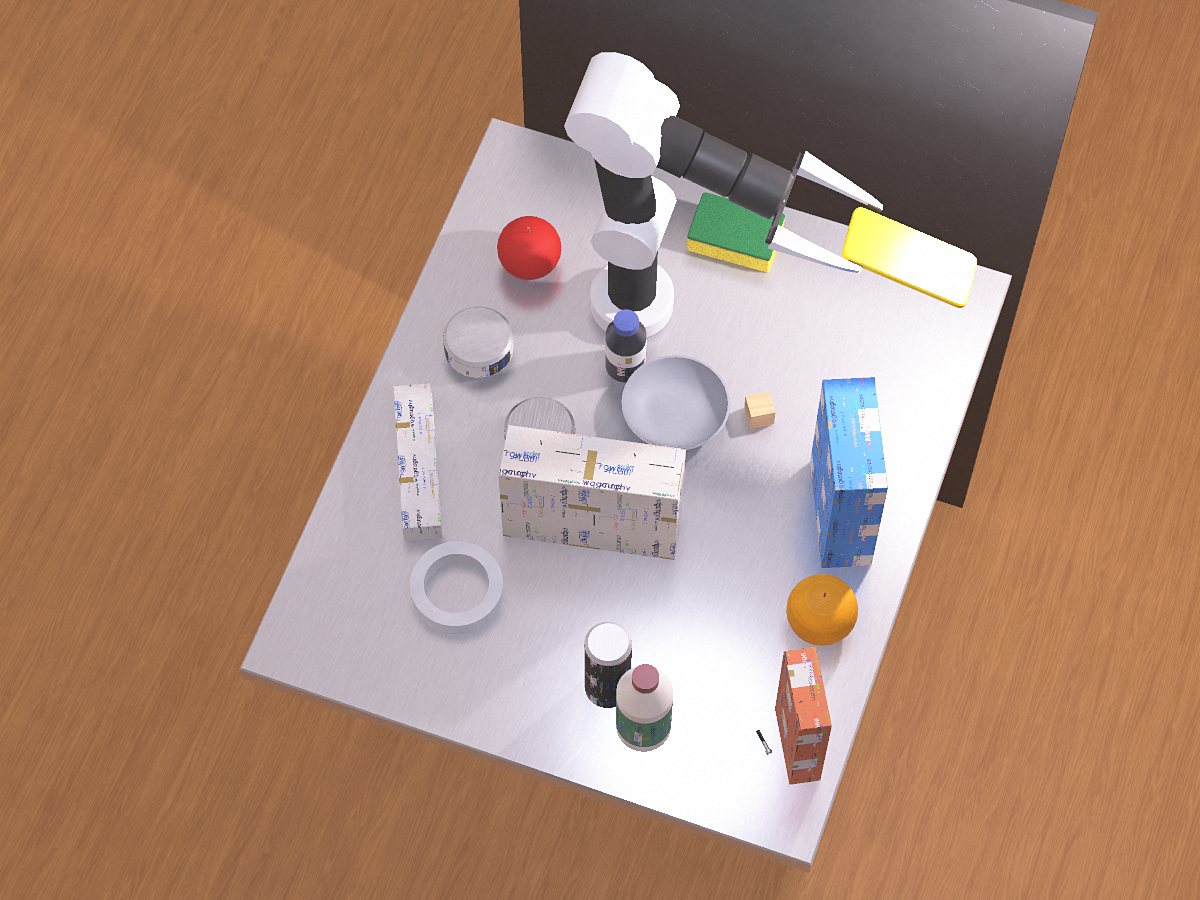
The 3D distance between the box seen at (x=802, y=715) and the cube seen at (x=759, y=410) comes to 1.5 ft.
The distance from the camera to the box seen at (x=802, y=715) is 9.5 ft.
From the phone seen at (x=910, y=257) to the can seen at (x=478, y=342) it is 1.8 ft.
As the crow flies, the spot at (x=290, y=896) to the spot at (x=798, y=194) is 4.1 ft.
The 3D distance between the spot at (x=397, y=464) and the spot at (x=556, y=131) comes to 2.2 ft.
